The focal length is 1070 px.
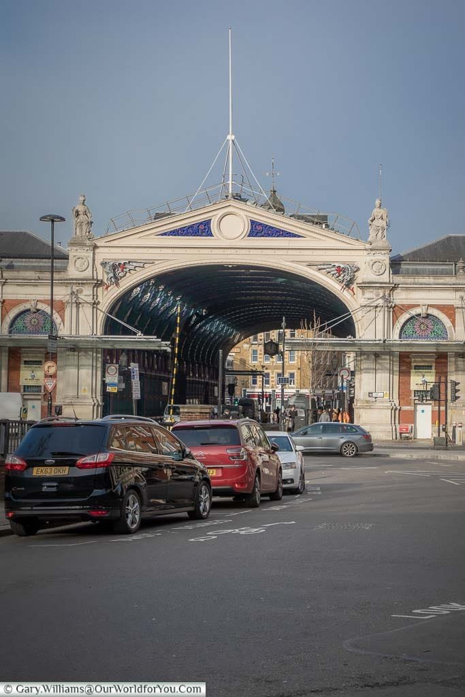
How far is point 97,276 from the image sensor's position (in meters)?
61.1

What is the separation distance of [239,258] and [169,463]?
44118 millimetres

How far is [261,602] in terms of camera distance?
9.10 meters

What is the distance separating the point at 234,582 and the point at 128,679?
4150 millimetres

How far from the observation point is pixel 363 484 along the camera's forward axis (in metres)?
26.9

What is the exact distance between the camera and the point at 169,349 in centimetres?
5928

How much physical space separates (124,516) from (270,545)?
8.46ft

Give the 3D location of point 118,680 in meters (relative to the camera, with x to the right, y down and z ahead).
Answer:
(-0.66, 1.92, 6.21)

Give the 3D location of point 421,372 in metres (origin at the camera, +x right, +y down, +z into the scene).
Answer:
(10.82, 1.38, 61.25)

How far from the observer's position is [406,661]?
6852 mm

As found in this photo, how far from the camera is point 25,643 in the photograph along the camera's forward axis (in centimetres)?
739

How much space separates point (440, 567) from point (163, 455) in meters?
6.28

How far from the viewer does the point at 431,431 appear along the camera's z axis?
6056cm

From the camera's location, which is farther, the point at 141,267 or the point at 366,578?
the point at 141,267

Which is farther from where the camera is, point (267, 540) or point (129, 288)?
point (129, 288)

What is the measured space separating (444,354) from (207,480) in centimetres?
4528

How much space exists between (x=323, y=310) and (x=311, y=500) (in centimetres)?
5836

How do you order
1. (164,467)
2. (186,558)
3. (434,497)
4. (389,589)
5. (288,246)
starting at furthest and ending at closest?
(288,246), (434,497), (164,467), (186,558), (389,589)

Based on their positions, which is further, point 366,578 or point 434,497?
point 434,497

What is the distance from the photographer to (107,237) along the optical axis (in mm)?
61031

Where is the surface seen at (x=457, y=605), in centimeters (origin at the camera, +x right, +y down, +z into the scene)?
(190, 217, 905)

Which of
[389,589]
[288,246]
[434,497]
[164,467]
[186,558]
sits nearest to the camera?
[389,589]

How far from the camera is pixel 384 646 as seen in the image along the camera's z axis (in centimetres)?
730
